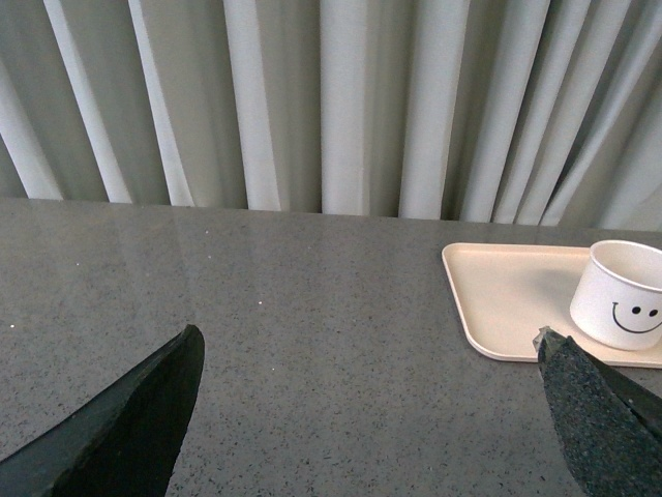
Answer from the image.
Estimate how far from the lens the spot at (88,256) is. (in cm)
About 58.0 centimeters.
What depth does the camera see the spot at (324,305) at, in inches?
Depth: 19.2 inches.
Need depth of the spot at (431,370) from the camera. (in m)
0.404 meters, roughly.
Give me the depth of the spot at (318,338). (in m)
Its depth is about 0.441 meters.
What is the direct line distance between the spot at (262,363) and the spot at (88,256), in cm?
I'd say 34.1 centimeters.
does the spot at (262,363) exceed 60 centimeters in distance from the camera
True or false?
False.
